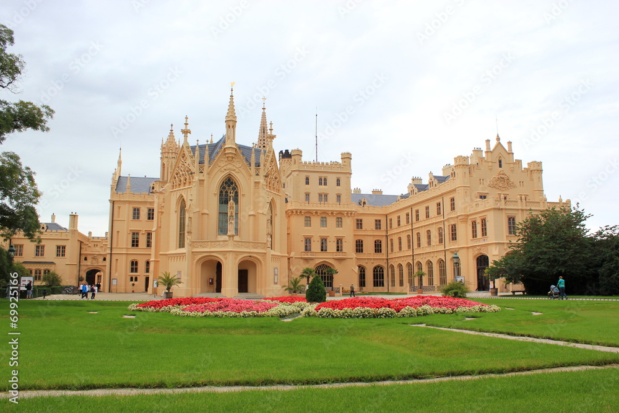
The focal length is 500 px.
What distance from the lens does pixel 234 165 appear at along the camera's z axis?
155 ft

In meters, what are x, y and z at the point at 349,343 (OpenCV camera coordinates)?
(1.19, 4.10, 14.81)

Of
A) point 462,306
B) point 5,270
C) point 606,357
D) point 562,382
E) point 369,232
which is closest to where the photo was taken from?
point 562,382

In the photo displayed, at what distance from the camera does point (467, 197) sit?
5234 centimetres

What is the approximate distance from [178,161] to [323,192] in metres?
22.1

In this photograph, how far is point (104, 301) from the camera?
34781 millimetres

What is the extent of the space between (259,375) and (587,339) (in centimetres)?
947

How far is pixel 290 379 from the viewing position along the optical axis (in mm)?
9523

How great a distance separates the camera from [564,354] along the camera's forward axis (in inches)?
454

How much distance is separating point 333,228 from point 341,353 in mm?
50850

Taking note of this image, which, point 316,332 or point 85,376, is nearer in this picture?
point 85,376

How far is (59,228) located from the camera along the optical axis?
229 feet

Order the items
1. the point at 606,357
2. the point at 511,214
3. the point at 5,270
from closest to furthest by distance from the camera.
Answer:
the point at 606,357 → the point at 5,270 → the point at 511,214

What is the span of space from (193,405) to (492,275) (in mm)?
38972

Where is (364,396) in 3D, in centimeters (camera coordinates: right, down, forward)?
(93, 318, 832)

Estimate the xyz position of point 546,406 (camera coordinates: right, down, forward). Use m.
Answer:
(3.60, 3.04, 7.54)

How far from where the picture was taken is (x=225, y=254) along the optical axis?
43344 millimetres

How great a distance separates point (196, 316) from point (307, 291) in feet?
24.5

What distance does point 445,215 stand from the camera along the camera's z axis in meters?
55.8

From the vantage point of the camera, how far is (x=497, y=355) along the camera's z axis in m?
12.1

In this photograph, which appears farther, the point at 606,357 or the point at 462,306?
the point at 462,306

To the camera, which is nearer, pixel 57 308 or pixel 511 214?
pixel 57 308

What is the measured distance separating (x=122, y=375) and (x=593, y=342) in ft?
38.9
